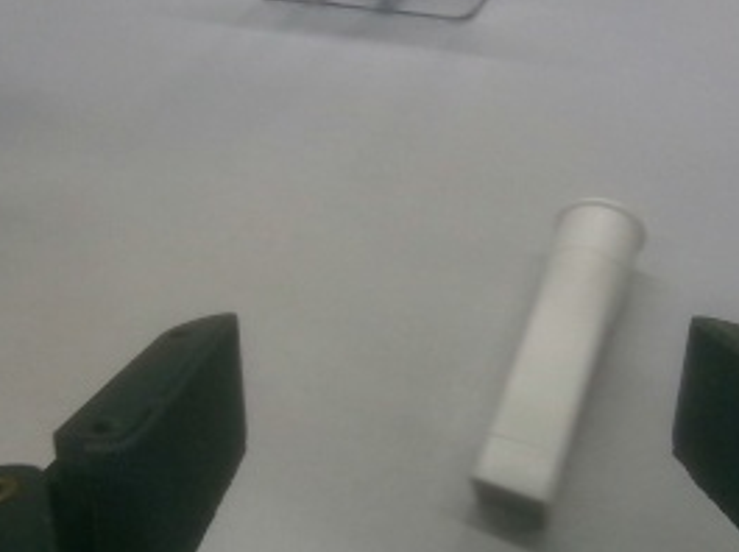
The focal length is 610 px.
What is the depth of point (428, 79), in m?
0.265
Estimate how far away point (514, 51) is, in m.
0.267
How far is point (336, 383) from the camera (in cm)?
18.4
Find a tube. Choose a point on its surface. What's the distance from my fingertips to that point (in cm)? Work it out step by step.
Where the fingertips would meet: pixel (451, 353), depth: about 11.2 cm
Tube: pixel (564, 349), depth: about 15.3 cm
Forward = object depth - fingertip depth = 15.3 - 11.2 = 4.1 cm
Right of the fingertips: about 3.2 cm
Down from the fingertips: about 0.2 cm
Distance = sqrt(forward^2 + right^2 + down^2) = sqrt(4.1^2 + 3.2^2 + 0.2^2) = 5.2 cm
